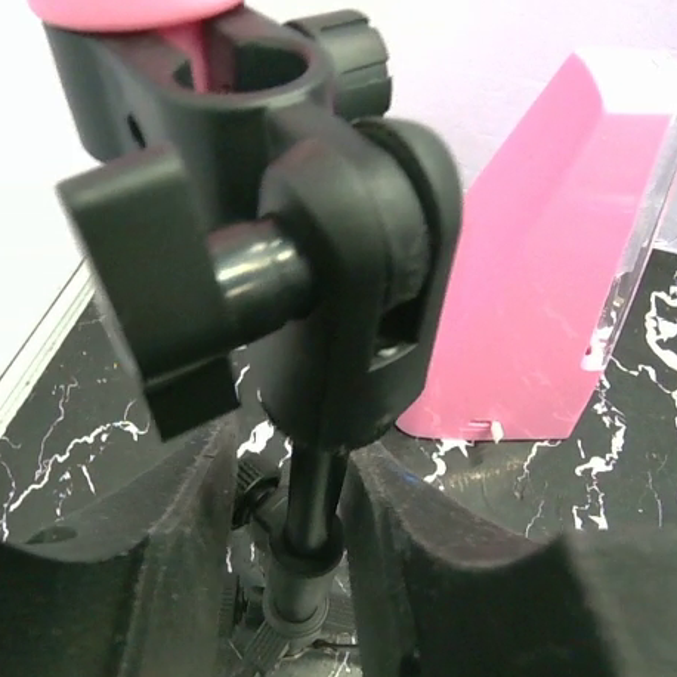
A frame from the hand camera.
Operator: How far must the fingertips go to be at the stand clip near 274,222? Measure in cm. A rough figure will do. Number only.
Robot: 10
